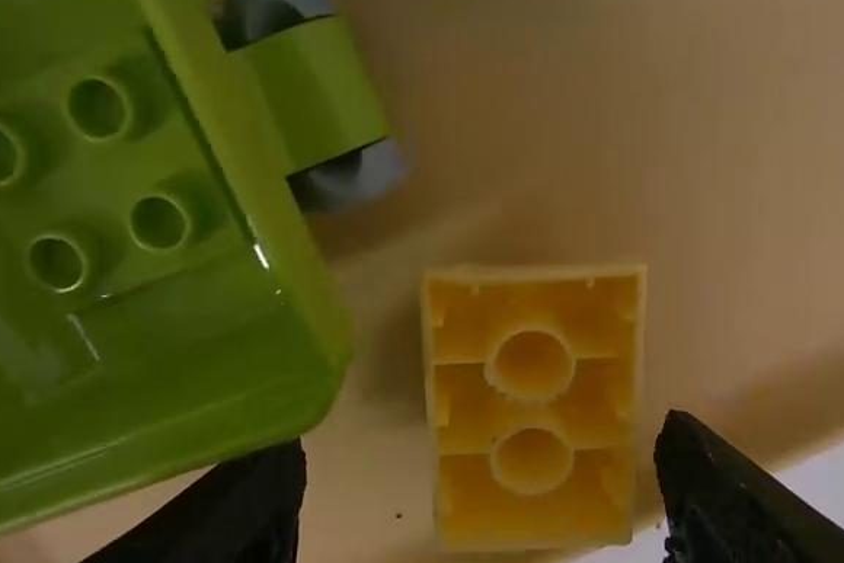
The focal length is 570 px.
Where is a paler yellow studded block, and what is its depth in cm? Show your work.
Pixel: (531, 349)
Endpoints: (427, 408), (635, 406)
Size in pixels = √((635 - 427)² + (408 - 406)²) = 208 px
Actual size ≈ 3.3 cm
Distance = focal length · actual size / size in pixels = 570 · 3.3 / 208 = 9.0 cm
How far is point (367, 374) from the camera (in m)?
0.113
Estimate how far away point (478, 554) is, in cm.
12.3
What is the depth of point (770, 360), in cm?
11.1
